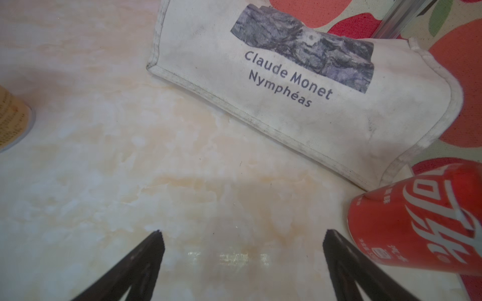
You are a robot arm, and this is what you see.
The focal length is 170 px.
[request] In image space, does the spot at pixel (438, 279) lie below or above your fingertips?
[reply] The spot at pixel (438, 279) appears below the fingertips in the 2D image.
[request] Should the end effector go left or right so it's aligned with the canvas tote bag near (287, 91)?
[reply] Should be right.
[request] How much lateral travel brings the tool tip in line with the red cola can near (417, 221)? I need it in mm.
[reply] Looks like 127 millimetres right.
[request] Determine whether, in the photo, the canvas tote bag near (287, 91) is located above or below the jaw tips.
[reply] The canvas tote bag near (287, 91) appears above the jaw tips in the photo.
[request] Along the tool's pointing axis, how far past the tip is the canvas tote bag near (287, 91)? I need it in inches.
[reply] 5.5 inches in the pointing direction.
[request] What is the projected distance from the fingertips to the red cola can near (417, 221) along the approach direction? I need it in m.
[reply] About 0.022 metres along the axis.
